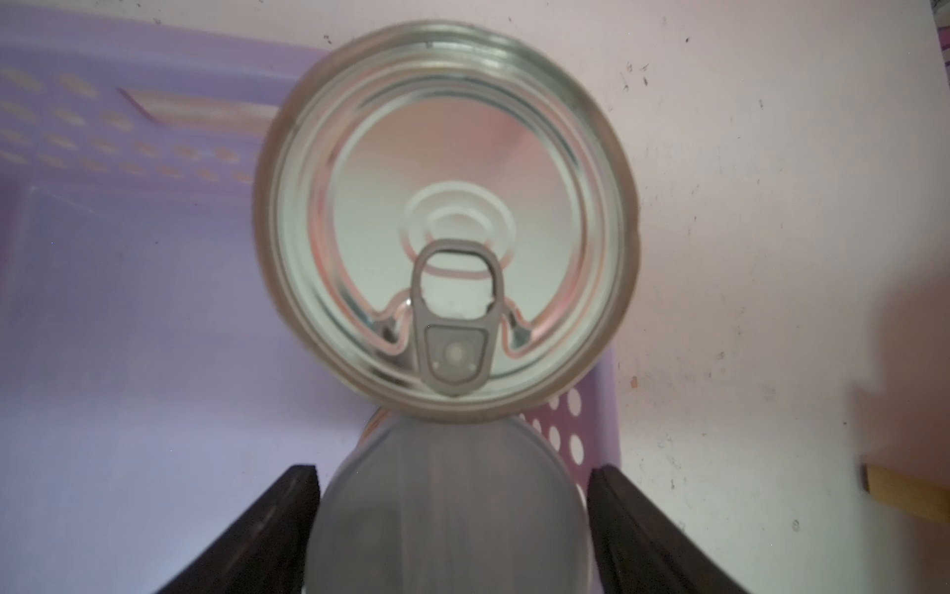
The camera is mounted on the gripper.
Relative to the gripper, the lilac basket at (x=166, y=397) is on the left.
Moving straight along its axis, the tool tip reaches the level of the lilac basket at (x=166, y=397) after 56 mm.
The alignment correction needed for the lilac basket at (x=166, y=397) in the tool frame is 138 mm to the left and 21 mm down.
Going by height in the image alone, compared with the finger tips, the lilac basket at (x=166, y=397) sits higher.
